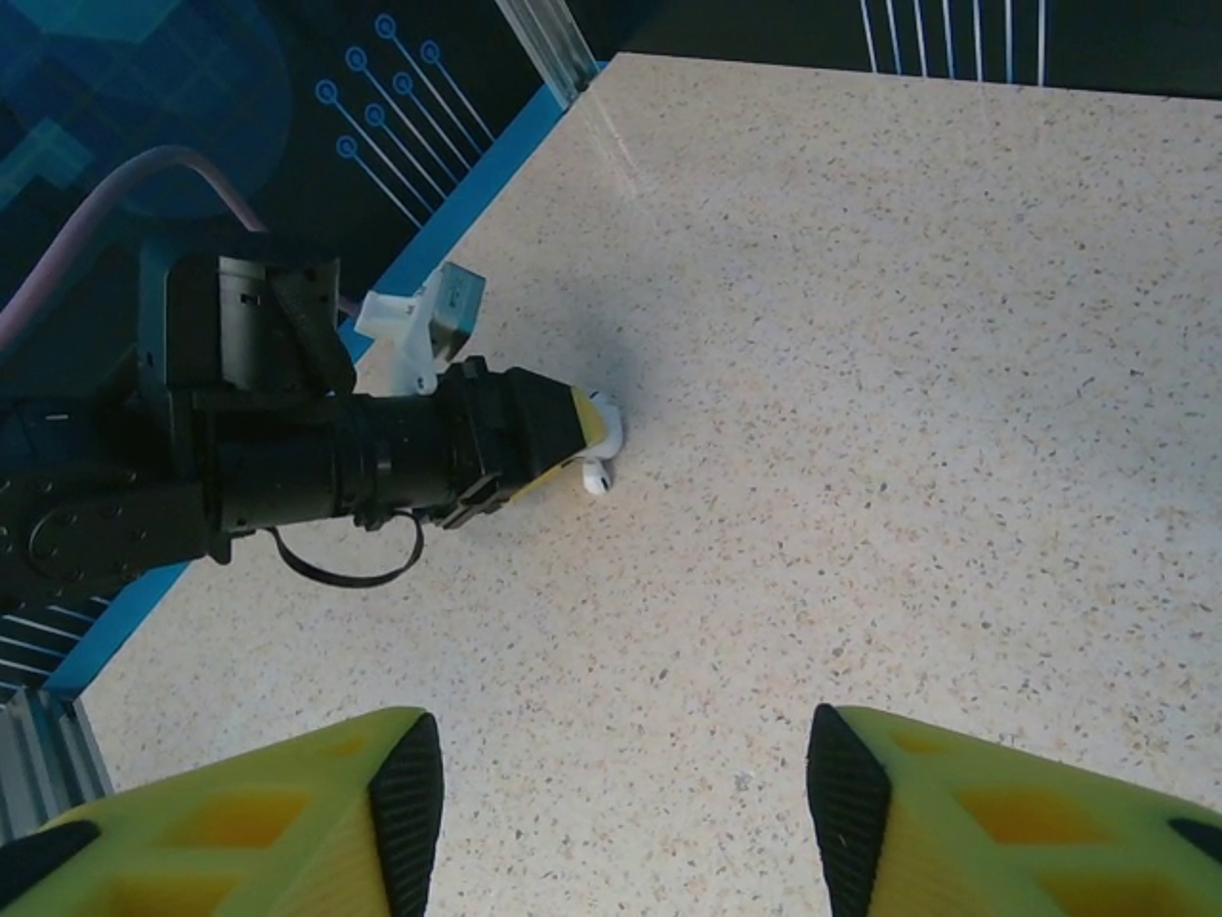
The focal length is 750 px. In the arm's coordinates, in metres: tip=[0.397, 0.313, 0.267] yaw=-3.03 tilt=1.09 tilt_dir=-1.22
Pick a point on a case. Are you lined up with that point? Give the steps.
Case: at (611, 425)
Spot straight below the gripper: (903, 884)
Error right in the image ≈ -0.110 m
Error up in the image ≈ 0.234 m
Image right, in the arm's axes = (cos(yaw), sin(yaw)) = (cos(-3.03), sin(-3.03)) = (-0.994, -0.111)
Image up, in the arm's axes = (-sin(yaw), cos(yaw)) = (0.111, -0.994)
Move = error right × image right + error up × image up = -0.110 × (-0.994, -0.111) + 0.234 × (0.111, -0.994) = (0.135, -0.220) m
Target = tip + move = (0.397, 0.313) + (0.135, -0.220) = (0.532, 0.093) m
Distance to move = √(0.135² + (-0.220)²) = 0.258 m
Lined up (within 0.02 m)? 0.258 ≥ 0.02, so no
